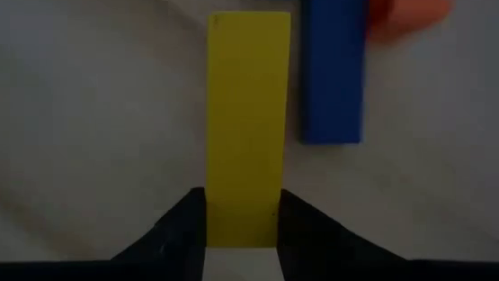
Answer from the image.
need width of the yellow block
Use inches.
Answer: 0.9
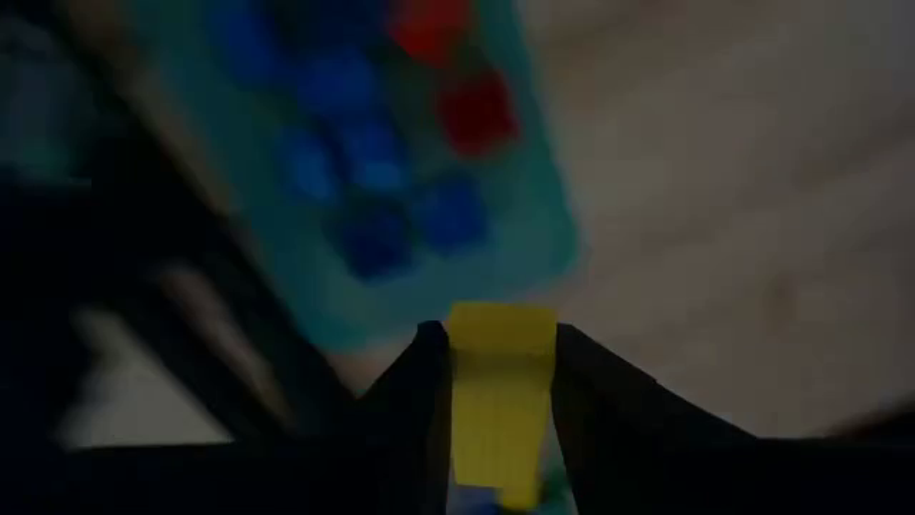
need width of the red block @ 478,119
Use inches.
Answer: 1.3
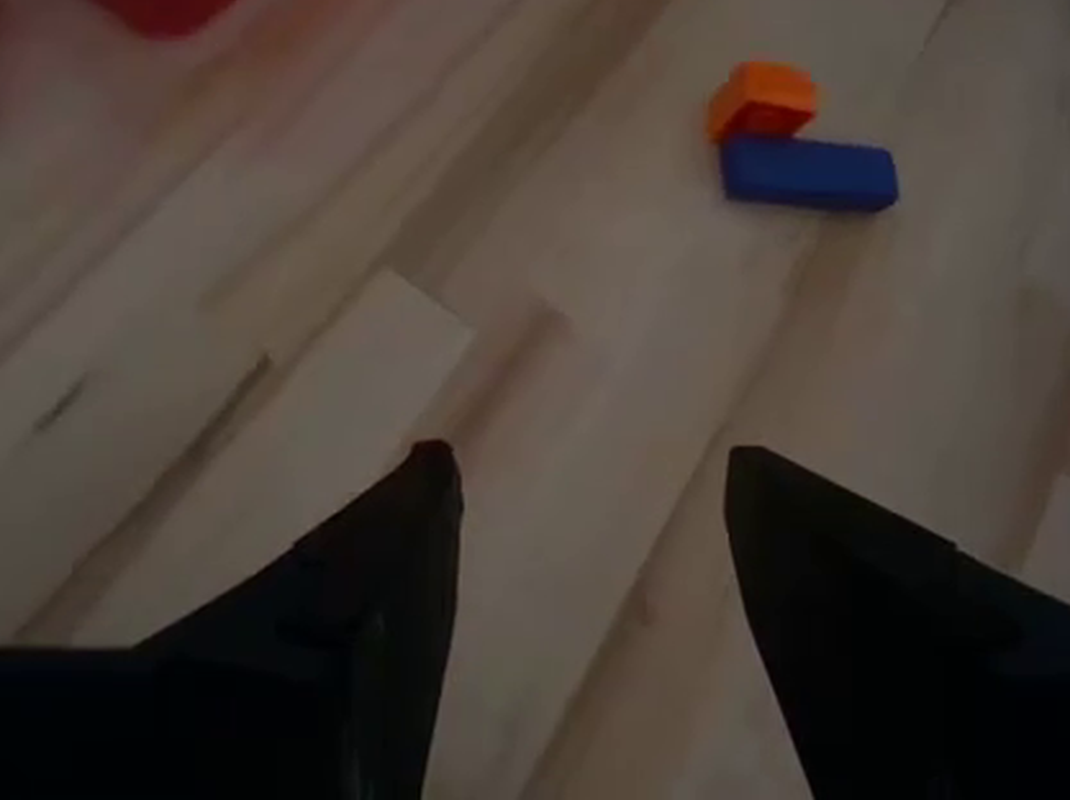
need width of the small orange block @ 765,103
Use inches.
Answer: 1.1
